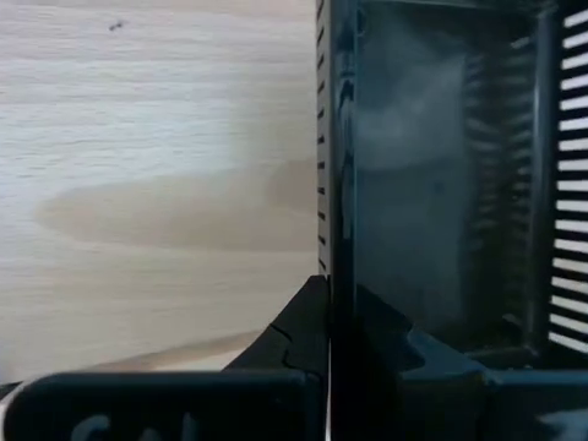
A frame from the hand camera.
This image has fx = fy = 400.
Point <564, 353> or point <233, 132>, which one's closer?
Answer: Point <564, 353> is the nearer one.
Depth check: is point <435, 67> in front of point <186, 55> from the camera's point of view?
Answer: yes
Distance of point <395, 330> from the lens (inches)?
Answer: 2.8 inches.
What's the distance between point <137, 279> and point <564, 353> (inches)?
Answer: Approximately 6.5 inches.
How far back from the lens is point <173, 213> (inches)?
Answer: The depth is 6.6 inches.
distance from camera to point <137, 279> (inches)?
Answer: Close to 6.5 inches.
